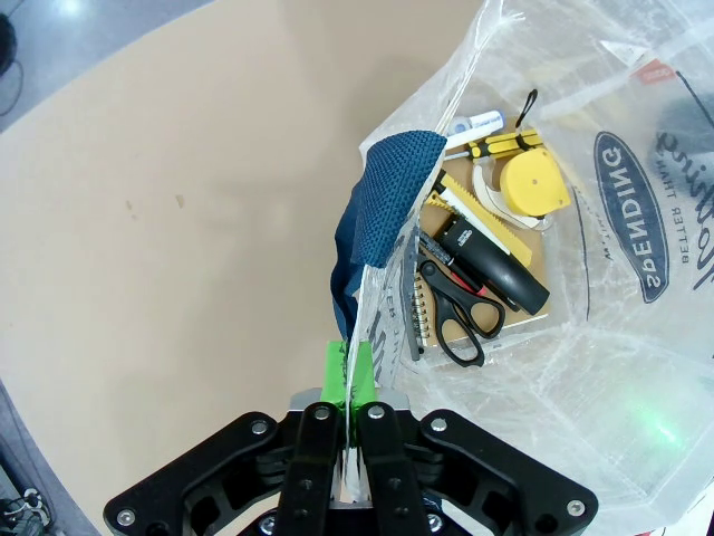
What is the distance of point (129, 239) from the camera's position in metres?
0.362

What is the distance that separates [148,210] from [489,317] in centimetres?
35.0

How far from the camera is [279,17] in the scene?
35.4 centimetres

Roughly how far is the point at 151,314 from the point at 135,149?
0.548ft

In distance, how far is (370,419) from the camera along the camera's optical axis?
0.104 meters

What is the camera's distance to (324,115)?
371mm

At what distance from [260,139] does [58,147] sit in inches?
9.04

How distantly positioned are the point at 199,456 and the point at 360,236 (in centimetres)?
8.1

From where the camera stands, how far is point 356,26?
14.26 inches

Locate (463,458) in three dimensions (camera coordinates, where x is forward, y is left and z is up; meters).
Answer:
(0.092, -0.029, -0.046)

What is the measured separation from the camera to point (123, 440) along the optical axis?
0.380m

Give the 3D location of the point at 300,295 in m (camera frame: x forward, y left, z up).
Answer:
(0.386, 0.045, -0.018)

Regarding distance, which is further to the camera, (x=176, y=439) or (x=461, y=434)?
(x=176, y=439)

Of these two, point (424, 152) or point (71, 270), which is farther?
point (71, 270)

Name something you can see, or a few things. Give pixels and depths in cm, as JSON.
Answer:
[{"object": "notebook", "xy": [430, 318], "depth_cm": 37.4}, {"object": "navy strap", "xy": [386, 194], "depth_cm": 12.3}]

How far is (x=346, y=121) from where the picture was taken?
1.225ft

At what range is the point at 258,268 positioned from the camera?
38.0 cm
